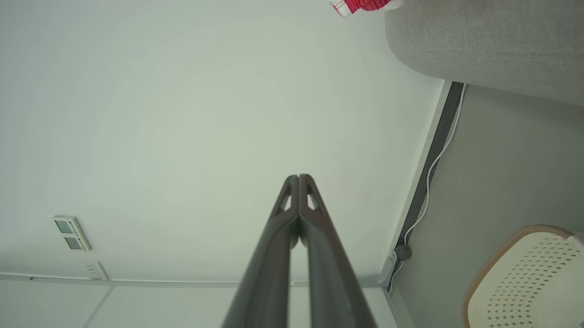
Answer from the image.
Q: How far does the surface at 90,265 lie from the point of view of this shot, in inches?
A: Roughly 30.8 in from the viewpoint.
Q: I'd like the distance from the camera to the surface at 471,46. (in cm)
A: Somewhere near 20.3 cm.
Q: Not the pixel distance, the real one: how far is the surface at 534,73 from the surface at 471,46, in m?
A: About 0.063 m.
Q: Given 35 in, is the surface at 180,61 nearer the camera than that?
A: yes
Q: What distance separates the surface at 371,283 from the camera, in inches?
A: About 33.7 in.
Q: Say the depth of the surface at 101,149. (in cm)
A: Approximately 58.8 cm.
